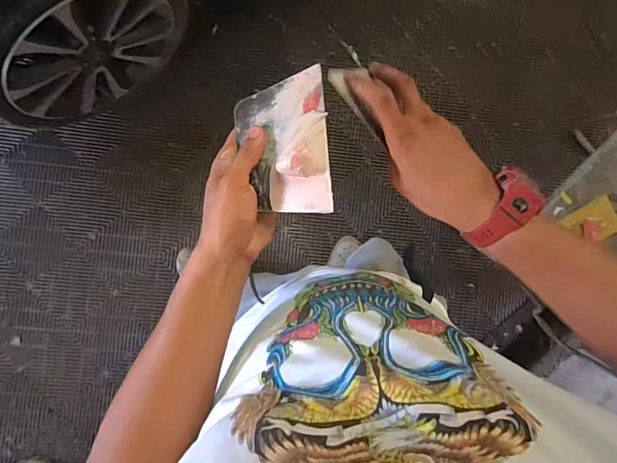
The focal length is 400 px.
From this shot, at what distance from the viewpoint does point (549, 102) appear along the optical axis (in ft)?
4.772

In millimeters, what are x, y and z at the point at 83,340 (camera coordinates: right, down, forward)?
(-783, 378, 1507)

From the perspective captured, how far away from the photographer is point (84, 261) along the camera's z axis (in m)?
1.498

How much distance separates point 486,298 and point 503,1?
116.2cm

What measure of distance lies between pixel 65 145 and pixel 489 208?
1.525 metres

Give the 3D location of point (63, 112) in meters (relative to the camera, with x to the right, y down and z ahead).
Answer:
(-0.710, -0.352, 1.200)

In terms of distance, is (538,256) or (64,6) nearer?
(538,256)

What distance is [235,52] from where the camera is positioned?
4.827ft

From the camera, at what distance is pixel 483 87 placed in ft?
4.869

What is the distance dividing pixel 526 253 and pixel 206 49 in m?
1.389

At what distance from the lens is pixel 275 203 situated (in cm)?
39.1

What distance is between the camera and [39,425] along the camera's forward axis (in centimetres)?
149.5

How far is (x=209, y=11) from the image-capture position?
53.53 inches

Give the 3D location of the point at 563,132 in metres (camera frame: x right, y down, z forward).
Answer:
(1.011, -0.389, 1.474)

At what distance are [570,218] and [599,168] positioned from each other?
0.471 ft

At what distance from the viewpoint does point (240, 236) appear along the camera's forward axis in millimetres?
388

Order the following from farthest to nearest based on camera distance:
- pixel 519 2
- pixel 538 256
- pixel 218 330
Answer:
pixel 519 2
pixel 218 330
pixel 538 256

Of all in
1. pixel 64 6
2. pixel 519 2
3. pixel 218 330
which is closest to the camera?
pixel 218 330

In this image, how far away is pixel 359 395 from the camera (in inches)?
12.38

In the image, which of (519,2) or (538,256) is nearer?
(538,256)

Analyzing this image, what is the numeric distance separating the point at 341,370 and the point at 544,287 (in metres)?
0.202

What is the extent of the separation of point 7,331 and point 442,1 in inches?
77.97
